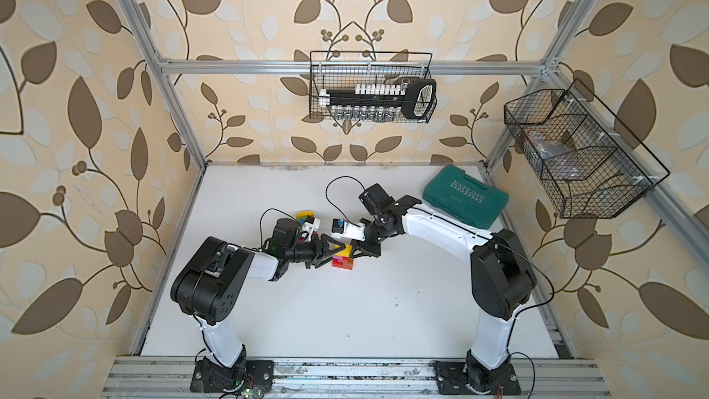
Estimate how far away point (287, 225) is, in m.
0.771
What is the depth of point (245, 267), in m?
0.528
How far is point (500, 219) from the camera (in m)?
1.062
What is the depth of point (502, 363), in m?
0.643
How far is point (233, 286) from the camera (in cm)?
50.3
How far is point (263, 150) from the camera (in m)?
1.211
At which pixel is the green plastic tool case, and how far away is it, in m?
(450, 190), 1.084 m
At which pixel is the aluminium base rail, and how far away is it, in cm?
(138, 388), 74.1 cm
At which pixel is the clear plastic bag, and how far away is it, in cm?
(545, 148), 73.9 cm
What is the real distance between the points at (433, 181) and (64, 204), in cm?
106.0
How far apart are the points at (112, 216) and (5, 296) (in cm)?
27.8
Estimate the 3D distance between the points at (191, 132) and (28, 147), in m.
0.602
